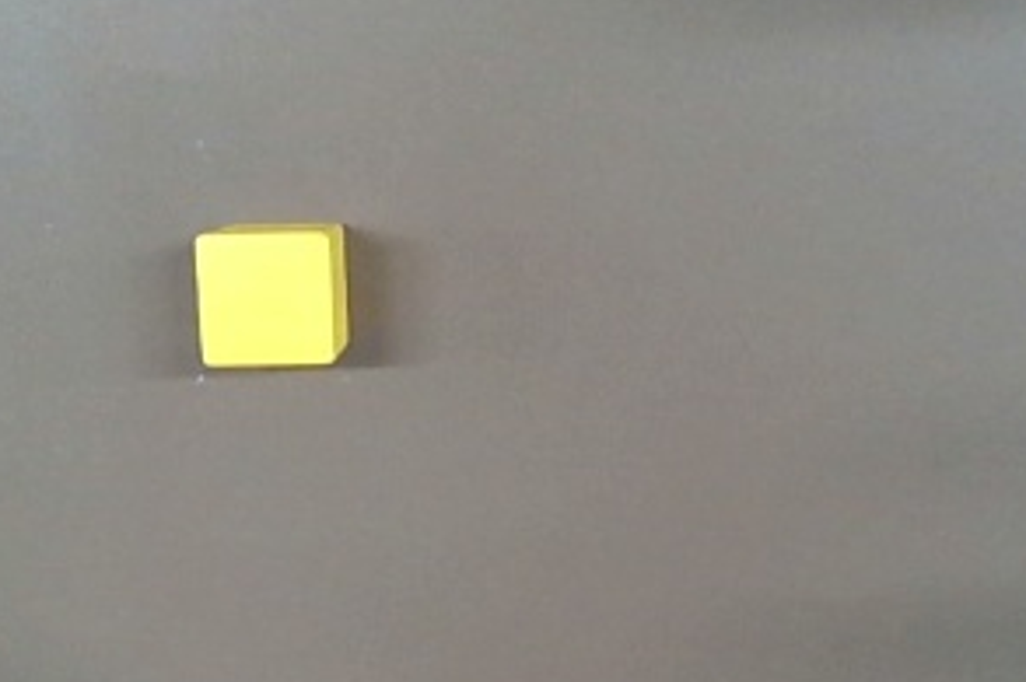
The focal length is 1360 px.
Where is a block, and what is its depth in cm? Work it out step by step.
Position in the image: (267, 295)
Edges: (197, 297), (348, 297)
Size in the image = 348 − 197 = 151 px
True size ≈ 5.5 cm
Distance = focal length × true size ÷ size in the image = 1360 × 5.5 ÷ 151 = 49.5 cm
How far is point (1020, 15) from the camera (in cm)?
50.0
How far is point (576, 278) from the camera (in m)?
0.54
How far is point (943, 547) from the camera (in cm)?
55.3
